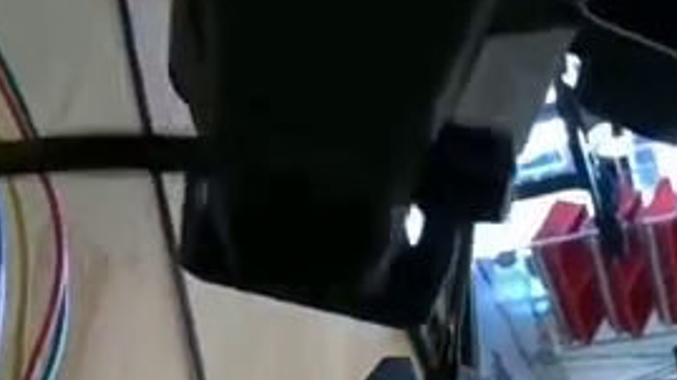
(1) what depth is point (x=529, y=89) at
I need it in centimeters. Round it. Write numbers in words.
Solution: twelve centimetres
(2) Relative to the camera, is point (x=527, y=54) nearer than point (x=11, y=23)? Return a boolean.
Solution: true
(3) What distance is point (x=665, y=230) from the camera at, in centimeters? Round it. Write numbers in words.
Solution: three hundred sixty-seven centimetres
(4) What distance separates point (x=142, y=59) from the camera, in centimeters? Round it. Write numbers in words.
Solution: thirty-one centimetres
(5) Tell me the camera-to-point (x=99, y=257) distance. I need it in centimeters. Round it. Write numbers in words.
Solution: twenty-six centimetres
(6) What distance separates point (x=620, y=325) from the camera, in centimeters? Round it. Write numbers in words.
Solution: three hundred sixty-two centimetres
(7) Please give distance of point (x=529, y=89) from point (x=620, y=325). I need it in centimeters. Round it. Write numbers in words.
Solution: three hundred seventy-seven centimetres
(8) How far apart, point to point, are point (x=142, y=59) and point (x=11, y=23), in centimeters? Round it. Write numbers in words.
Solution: seven centimetres
